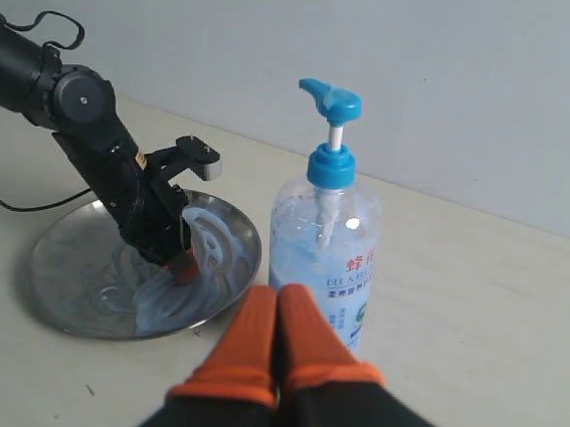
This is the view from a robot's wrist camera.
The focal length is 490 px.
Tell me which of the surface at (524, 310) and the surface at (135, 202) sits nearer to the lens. The surface at (135, 202).
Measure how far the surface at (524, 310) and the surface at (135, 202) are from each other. Roughly 42.5 centimeters.
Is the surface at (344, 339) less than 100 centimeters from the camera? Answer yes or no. Yes.
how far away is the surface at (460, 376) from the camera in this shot Roughly 48.2 centimeters.
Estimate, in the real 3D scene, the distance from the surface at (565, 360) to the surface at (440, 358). Roughly 12.2 centimeters.
